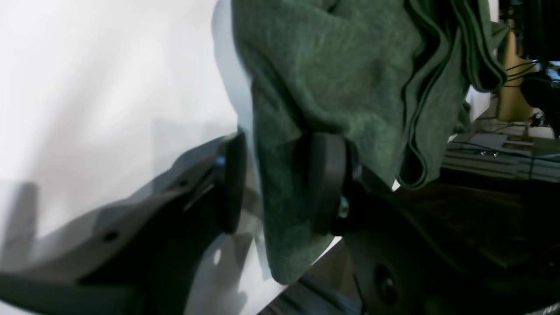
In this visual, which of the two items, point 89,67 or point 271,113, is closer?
point 89,67

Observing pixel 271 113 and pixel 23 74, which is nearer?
pixel 23 74

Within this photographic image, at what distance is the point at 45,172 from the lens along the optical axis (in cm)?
7.2

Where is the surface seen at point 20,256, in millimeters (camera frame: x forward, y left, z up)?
(72, 82, -30)

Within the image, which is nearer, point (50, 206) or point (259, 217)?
point (50, 206)

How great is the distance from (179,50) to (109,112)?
34mm

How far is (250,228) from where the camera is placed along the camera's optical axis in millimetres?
128

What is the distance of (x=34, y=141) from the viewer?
6.9 centimetres

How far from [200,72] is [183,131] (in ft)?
0.083

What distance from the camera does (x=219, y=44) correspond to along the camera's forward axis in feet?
0.325

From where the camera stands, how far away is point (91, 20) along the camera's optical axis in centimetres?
7.2

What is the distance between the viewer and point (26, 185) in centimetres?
7.0

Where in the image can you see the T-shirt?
(332, 87)

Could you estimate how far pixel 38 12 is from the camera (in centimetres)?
6.5

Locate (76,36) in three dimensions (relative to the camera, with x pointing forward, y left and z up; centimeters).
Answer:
(7.1, 6.3, 3.8)

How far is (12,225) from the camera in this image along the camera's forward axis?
69 millimetres

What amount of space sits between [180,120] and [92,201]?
0.136 feet
